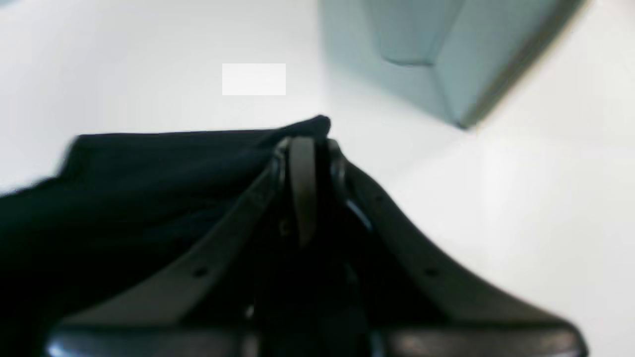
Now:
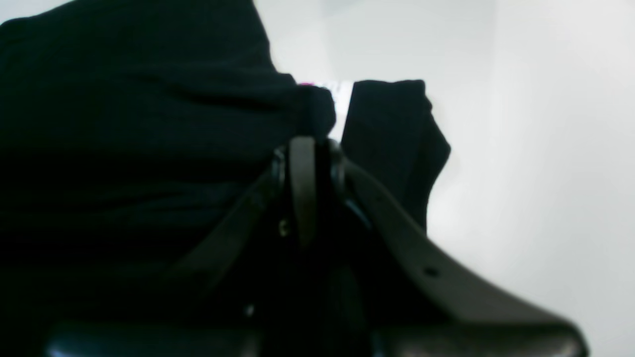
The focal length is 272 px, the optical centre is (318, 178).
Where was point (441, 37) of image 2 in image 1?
[438, 228]
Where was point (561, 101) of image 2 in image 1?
[553, 293]
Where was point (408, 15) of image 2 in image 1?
[407, 206]
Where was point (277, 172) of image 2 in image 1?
on the gripper
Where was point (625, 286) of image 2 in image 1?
out of view
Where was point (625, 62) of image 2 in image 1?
[607, 243]
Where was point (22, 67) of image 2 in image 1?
[77, 282]
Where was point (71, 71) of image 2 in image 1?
[118, 285]
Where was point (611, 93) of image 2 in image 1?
[598, 279]
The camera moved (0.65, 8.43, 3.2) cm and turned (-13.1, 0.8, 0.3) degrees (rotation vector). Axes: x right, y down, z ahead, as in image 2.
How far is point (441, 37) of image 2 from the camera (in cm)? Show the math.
Match in image 1: (438, 228)
Lens distortion: small
Without the rotation = (438, 228) rotated by (13.1, -0.8, -0.3) degrees = (432, 165)
Disparity in y = 165 − 37 = 128 px
Pixels from centre = 165 − 178 = -13 px
Depth = (focal length × move down − pixels from centre × move ahead) ÷ disparity = (272 × 8.43 − (-13) × 3.2) ÷ 128 = (2292.96 − (-41.6)) ÷ 128 = 2334.56 ÷ 128 = 18.2 cm
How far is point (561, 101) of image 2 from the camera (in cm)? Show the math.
Match in image 1: (553, 293)
Lens distortion: small
Without the rotation = (553, 293) rotated by (13.1, -0.8, -0.3) degrees = (532, 223)
Disparity in y = 223 − 101 = 122 px
Pixels from centre = 223 − 178 = 45 px
Depth = (focal length × move down − pixels from centre × move ahead) ÷ disparity = (272 × 8.43 − 45 × 3.2) ÷ 122 = (2292.96 − 144) ÷ 122 = 2148.96 ÷ 122 = 17.6 cm
